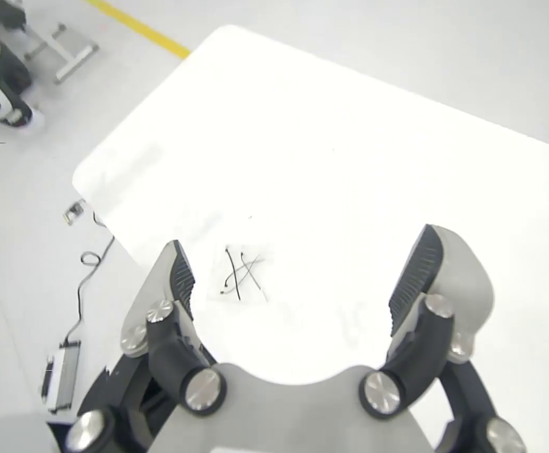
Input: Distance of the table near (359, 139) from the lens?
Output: 0.43 m.
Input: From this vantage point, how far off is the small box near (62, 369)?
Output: 1.21 m.
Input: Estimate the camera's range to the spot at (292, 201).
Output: 0.43 m.
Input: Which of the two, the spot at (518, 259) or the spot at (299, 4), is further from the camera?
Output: The spot at (299, 4).
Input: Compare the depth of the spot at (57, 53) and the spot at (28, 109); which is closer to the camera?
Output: The spot at (28, 109).
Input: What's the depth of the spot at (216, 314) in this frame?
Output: 0.41 m.
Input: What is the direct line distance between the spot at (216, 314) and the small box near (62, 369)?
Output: 1.31 m.
